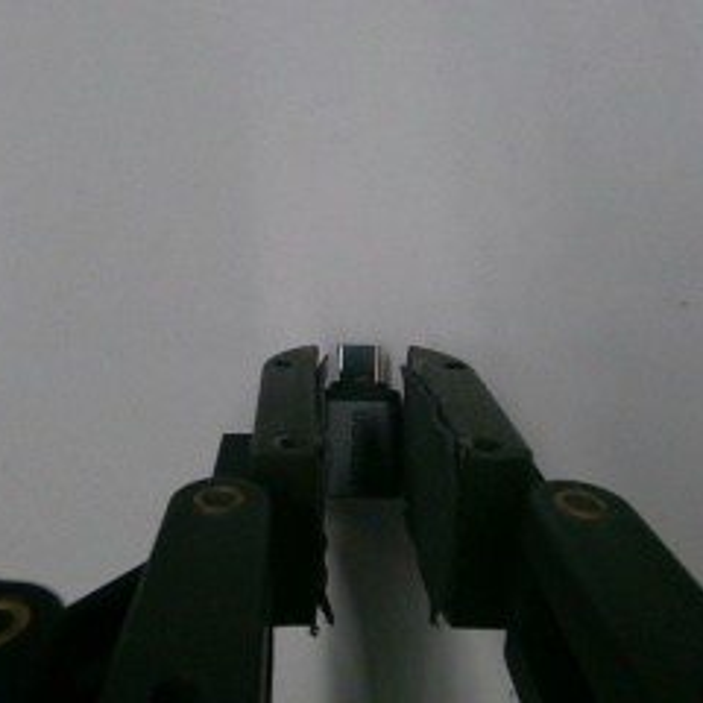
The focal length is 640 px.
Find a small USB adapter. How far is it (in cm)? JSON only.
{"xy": [361, 399], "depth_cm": 9.3}
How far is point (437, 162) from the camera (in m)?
0.12
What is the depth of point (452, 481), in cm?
7.0
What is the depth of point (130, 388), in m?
0.12
